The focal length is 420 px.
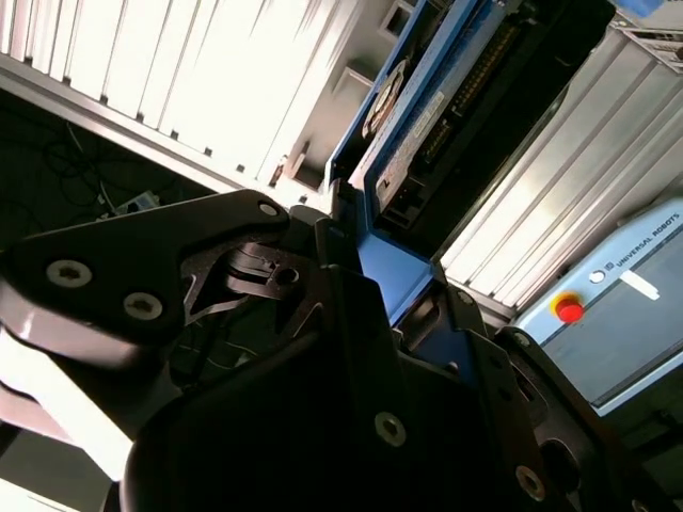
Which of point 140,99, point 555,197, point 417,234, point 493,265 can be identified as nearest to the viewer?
point 417,234

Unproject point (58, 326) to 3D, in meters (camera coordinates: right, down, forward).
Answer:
(-0.043, 0.011, 0.063)

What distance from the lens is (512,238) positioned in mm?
517

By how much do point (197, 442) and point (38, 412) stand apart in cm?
3.9

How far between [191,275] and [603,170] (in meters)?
0.512

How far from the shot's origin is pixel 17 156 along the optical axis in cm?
133.7

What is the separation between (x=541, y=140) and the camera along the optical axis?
1.499 feet

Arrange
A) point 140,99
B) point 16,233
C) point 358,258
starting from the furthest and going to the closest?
point 16,233, point 140,99, point 358,258

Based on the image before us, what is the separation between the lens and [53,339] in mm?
64

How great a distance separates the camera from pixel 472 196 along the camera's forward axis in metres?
0.127

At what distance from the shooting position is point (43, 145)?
1.320 meters

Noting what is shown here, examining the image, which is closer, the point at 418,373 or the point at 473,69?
the point at 418,373

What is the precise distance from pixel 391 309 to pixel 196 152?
403mm

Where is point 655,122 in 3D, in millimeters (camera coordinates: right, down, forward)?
(335, -140, 443)

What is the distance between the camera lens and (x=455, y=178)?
0.126 meters

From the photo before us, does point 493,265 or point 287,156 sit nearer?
point 287,156

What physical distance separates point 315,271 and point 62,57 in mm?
475

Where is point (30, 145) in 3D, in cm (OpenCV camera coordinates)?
(-98.0, -34.3, 132.1)

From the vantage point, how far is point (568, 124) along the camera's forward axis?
0.447m

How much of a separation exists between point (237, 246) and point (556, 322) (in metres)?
0.533

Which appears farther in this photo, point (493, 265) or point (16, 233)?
point (16, 233)

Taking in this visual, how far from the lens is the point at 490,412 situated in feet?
0.271
